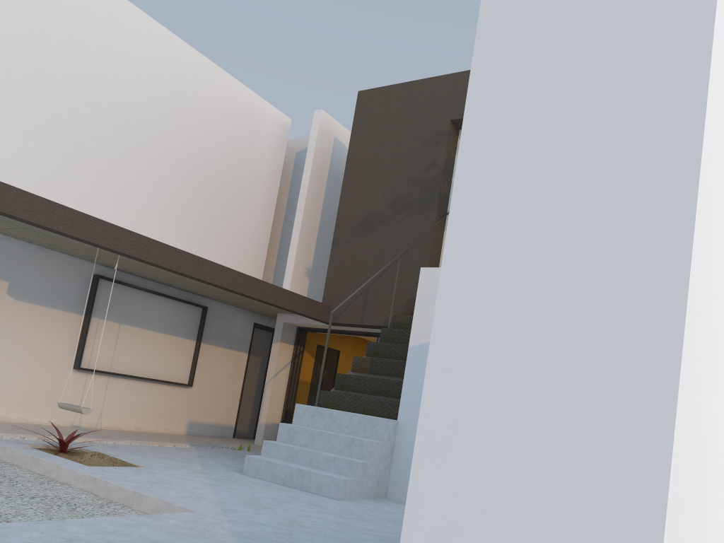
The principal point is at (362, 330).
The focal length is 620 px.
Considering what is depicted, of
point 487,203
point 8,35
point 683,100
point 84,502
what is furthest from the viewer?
point 8,35

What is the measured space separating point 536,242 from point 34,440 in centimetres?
588

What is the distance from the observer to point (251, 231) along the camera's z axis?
10.7 meters

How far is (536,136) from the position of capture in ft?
4.24

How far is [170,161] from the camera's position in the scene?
926 centimetres

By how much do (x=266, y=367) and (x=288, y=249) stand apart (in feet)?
7.39

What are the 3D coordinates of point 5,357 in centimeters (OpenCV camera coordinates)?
(-428, 32, 750)

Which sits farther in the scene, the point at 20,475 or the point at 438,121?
the point at 438,121

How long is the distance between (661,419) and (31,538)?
2.69m

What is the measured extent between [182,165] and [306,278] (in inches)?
106

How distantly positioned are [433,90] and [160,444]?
20.6 ft

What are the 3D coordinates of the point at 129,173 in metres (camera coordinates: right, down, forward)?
(-3.24, -2.19, 8.72)

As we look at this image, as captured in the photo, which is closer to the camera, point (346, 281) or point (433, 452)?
point (433, 452)

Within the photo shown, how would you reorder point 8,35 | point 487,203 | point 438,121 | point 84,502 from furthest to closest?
point 438,121
point 8,35
point 84,502
point 487,203

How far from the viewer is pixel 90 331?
27.4 feet

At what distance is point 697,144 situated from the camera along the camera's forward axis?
3.66 feet

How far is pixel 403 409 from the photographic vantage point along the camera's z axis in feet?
19.5

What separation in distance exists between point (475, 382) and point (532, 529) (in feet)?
0.97

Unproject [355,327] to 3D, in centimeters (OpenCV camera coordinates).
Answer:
(-10, -4, 951)

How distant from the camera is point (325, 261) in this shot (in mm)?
11125

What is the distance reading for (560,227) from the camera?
123 centimetres

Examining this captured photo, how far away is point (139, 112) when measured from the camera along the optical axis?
28.8 ft

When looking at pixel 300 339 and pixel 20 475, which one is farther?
pixel 300 339
